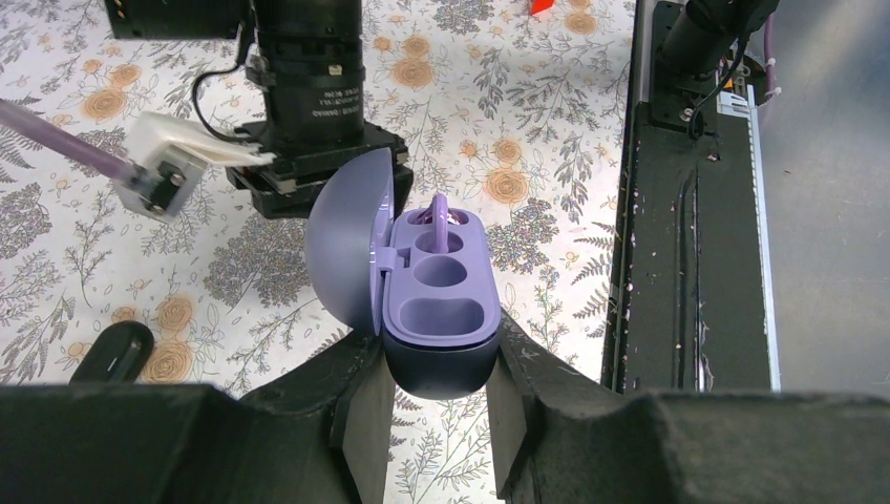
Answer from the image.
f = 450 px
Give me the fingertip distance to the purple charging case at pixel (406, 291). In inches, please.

1.6 in

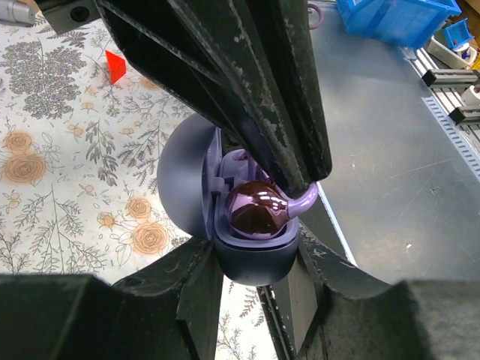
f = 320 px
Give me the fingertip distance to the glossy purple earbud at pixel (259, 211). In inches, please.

2.4 in

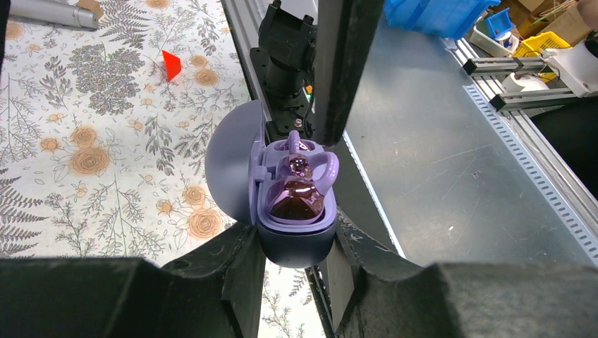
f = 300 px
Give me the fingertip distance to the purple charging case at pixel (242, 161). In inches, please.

2.3 in

